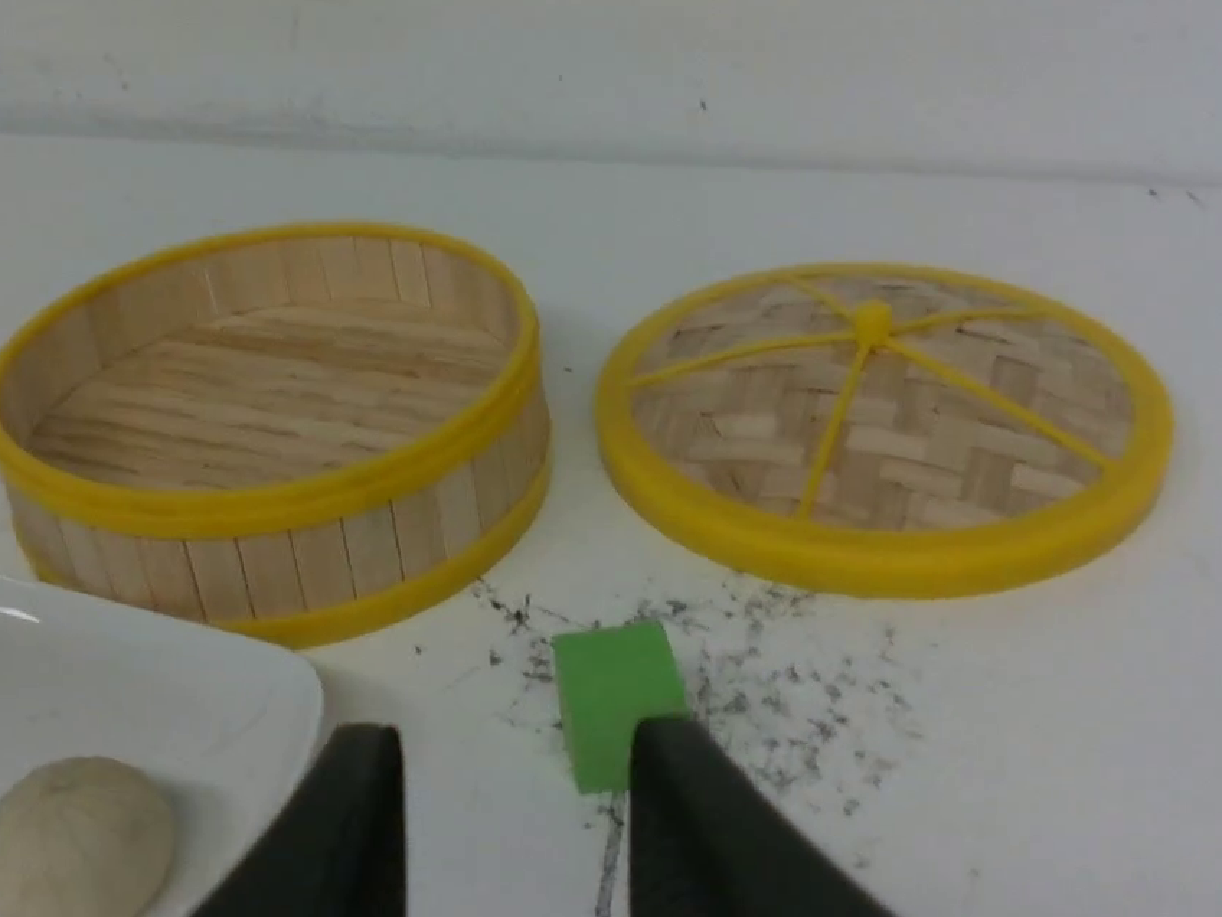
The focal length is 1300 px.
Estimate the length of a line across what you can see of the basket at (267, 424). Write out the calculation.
Actual span ≈ 19.9 cm
Edge pixels: (2, 478), (544, 400)
Span in pixels = sqrt((544 - 2)^2 + (478 - 400)^2) = 548 px
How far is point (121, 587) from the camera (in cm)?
46.2
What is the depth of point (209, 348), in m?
0.601
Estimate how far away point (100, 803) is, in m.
0.359
